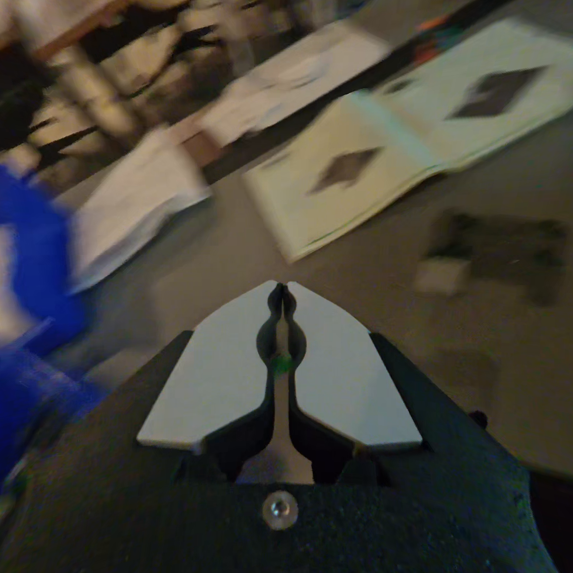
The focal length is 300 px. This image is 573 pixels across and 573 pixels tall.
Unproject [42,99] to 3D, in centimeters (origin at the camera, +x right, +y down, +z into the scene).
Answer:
(-121.6, -92.1, 153.8)

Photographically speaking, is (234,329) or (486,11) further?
(486,11)

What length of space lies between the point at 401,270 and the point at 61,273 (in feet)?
1.42

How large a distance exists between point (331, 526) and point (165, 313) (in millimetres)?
349

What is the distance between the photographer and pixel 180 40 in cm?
197.3

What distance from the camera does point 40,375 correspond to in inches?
9.29

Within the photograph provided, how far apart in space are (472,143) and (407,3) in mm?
333

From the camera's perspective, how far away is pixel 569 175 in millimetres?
285

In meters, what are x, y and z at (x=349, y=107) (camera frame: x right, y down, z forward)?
(0.077, -0.220, 0.386)

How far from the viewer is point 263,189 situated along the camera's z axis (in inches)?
15.91

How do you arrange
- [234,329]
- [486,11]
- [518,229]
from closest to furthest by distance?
[234,329], [518,229], [486,11]

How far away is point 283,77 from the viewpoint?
49.5 cm

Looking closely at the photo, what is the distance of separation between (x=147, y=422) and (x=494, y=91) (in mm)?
469

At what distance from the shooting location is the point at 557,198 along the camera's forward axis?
27.8cm

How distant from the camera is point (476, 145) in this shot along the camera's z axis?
0.33m

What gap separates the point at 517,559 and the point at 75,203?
0.67 metres

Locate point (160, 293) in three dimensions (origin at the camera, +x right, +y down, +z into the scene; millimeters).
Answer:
(-160, 11, 375)

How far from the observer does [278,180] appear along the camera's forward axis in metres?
0.40

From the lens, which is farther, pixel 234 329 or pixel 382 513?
pixel 234 329

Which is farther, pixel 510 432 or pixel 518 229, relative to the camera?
pixel 518 229

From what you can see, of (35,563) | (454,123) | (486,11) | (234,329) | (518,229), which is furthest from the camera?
(486,11)

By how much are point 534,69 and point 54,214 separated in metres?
0.67

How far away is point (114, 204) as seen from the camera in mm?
453
